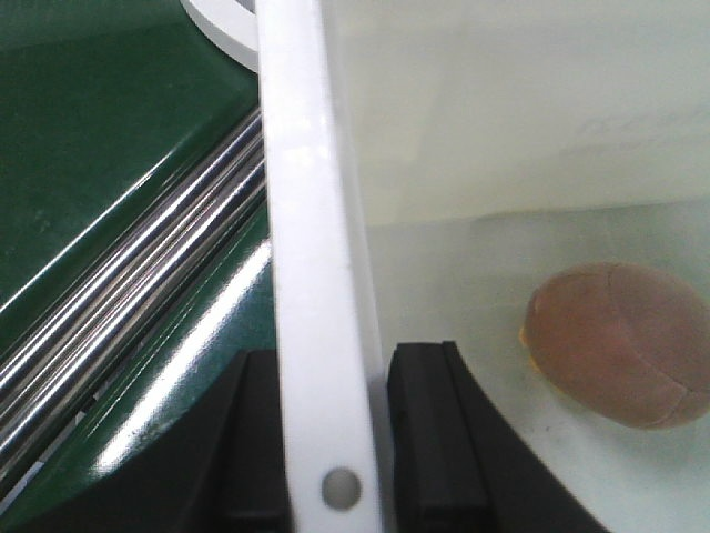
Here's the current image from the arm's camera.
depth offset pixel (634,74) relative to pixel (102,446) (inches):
-7
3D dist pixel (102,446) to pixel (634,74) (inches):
16
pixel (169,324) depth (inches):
18
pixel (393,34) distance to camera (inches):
7
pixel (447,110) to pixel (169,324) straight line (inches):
12
